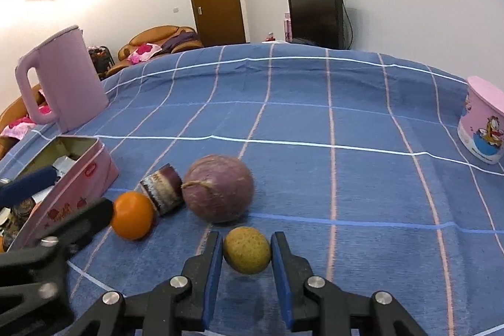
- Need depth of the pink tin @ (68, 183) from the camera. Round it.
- Roughly 17 centimetres from the viewpoint.
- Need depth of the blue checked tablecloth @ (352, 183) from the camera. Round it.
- Roughly 18 centimetres from the viewpoint.
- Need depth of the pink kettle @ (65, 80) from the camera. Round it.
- Roughly 32 centimetres from the viewpoint.
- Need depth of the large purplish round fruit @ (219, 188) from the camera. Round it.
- Roughly 14 centimetres from the viewpoint.
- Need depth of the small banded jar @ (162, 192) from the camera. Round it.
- Roughly 16 centimetres from the viewpoint.
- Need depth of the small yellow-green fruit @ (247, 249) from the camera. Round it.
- Roughly 11 centimetres from the viewpoint.
